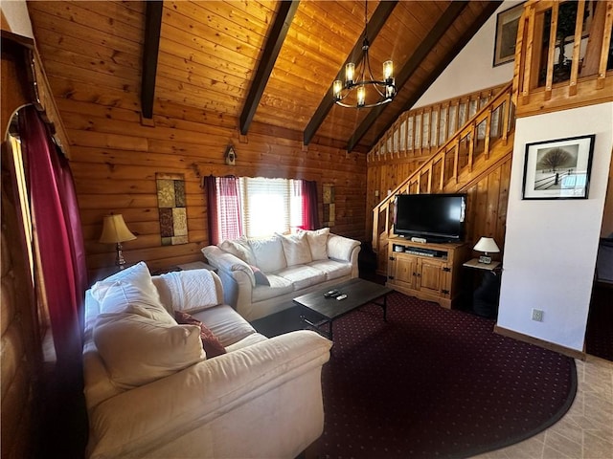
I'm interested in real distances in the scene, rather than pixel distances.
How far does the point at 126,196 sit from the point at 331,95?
3319 millimetres

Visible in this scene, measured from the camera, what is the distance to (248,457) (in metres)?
1.15

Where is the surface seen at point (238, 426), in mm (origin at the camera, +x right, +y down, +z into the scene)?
(-298, 861, 1117)

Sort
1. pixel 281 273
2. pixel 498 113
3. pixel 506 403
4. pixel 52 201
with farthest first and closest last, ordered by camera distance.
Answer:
pixel 498 113 > pixel 281 273 > pixel 506 403 > pixel 52 201

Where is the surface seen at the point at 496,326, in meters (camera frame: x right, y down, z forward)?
(2.05, 1.05, 2.76)

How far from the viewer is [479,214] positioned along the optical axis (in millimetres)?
3643

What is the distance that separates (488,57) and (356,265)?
4.20m

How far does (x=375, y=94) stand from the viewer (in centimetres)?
484

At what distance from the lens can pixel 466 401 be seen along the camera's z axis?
1861 mm

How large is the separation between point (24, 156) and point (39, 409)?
1326 millimetres

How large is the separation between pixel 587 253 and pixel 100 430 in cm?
343

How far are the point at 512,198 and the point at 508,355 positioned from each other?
1.50 m

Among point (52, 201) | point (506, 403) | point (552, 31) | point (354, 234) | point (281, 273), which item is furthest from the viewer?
point (354, 234)

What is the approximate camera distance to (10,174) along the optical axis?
109cm

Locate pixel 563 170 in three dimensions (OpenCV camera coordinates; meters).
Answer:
(2.26, -0.52, 2.25)

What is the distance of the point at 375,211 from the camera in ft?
15.0

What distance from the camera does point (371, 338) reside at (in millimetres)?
2652

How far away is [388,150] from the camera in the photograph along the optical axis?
5.71 meters

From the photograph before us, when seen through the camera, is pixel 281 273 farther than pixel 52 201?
Yes

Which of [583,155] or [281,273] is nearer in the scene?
[583,155]

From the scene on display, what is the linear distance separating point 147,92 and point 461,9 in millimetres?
4554

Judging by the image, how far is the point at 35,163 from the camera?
139 centimetres

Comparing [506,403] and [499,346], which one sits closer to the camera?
[506,403]
